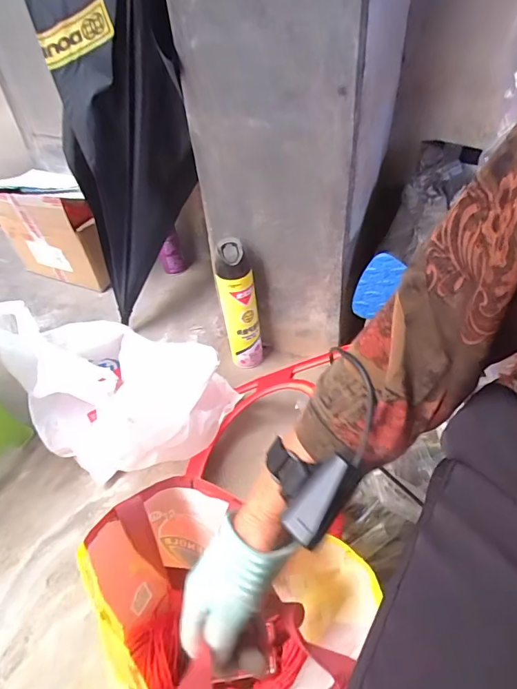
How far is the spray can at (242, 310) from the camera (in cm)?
84.0
